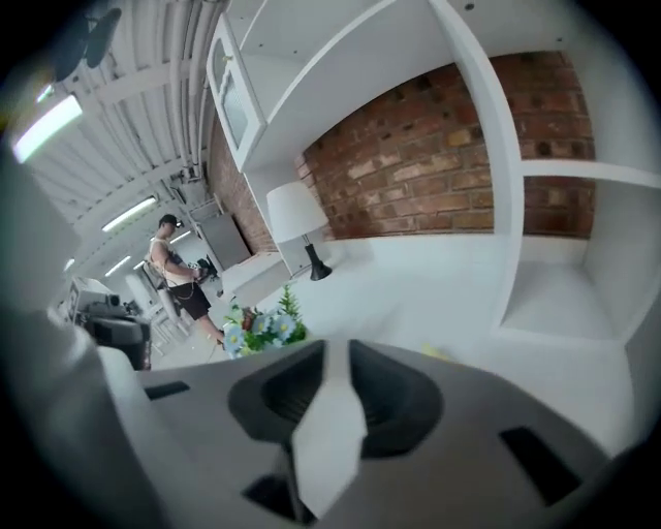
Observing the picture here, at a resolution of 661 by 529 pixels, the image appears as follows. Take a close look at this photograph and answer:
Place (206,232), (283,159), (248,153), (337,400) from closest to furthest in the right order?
1. (337,400)
2. (248,153)
3. (283,159)
4. (206,232)

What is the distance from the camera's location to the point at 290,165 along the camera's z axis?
643mm

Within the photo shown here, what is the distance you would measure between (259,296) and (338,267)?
0.823 meters

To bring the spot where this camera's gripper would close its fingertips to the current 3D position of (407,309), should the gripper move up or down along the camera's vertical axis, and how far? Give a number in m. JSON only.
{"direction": "down", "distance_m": 0.052}

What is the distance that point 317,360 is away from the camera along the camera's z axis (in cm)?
9.7

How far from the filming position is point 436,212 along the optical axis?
0.437 m

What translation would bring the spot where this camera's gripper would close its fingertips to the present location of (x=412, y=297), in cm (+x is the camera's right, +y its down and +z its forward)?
(19.4, 2.9, 24.8)

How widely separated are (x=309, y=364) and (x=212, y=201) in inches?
142.80

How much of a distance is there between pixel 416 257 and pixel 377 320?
26.9 cm

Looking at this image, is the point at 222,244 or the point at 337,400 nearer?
the point at 337,400

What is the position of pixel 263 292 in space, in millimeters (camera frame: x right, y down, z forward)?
(-576, 235, 1169)

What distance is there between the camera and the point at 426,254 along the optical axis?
452 mm

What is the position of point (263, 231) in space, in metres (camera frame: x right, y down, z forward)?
(-0.796, -0.348, 1.612)

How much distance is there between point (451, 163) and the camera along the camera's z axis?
0.332 m

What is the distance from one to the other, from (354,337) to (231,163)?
2006mm

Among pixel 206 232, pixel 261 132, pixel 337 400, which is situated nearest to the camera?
pixel 337 400

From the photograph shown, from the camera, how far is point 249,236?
213.8 cm

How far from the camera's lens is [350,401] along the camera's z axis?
202 millimetres

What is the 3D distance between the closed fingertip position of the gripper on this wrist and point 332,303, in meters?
0.351

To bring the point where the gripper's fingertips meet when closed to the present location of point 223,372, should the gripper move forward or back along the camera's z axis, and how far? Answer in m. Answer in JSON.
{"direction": "back", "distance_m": 0.058}

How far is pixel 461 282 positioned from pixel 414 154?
15.34 inches

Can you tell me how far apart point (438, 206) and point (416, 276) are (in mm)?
236

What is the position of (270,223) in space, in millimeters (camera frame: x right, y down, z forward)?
(-275, -166, 611)

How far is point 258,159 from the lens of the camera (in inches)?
18.76

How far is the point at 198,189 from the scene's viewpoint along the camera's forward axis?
260.9 cm

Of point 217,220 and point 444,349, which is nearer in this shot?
point 444,349

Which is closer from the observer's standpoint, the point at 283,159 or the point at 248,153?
the point at 248,153
